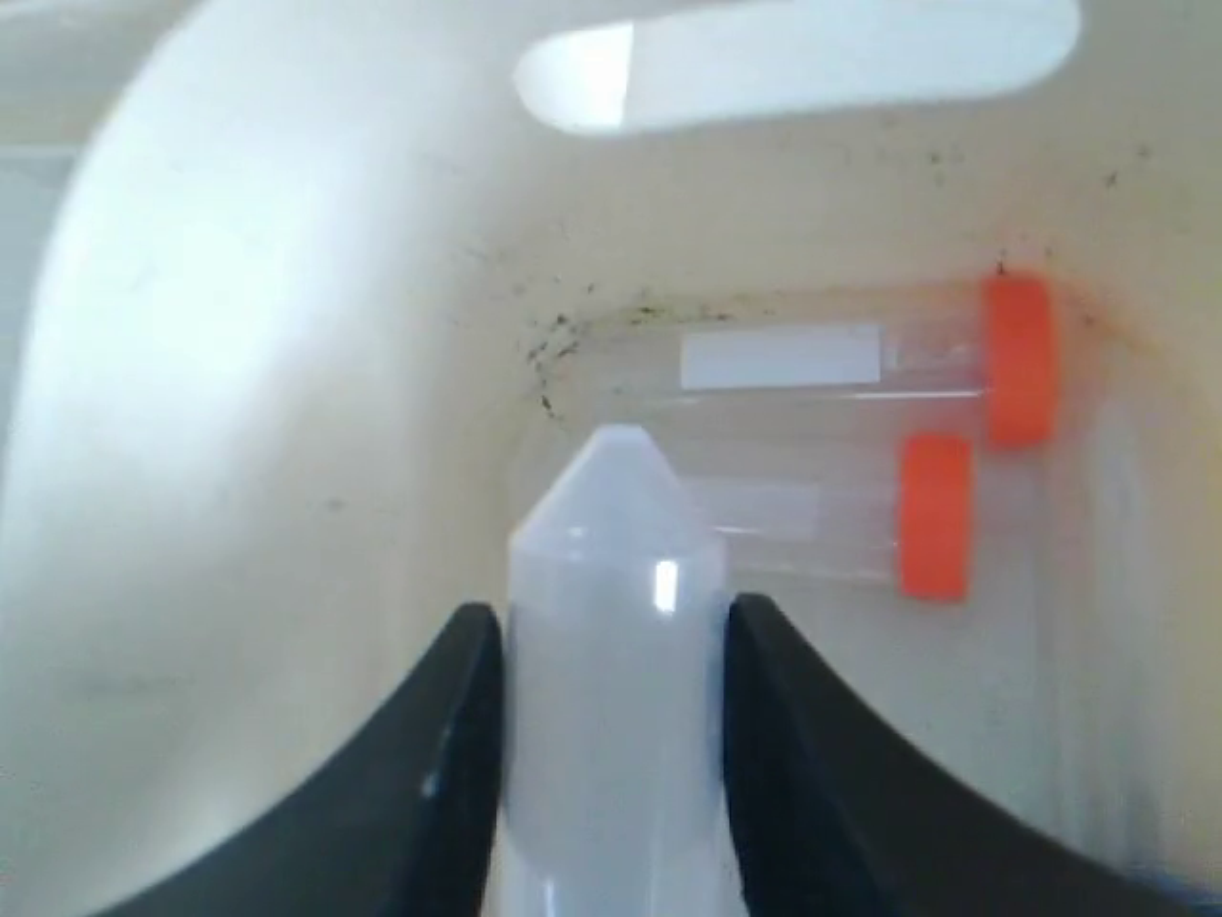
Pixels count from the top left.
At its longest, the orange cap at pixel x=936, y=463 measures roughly 4 cm.
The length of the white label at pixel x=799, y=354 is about 5 cm.
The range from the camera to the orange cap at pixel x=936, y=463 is 21 cm.
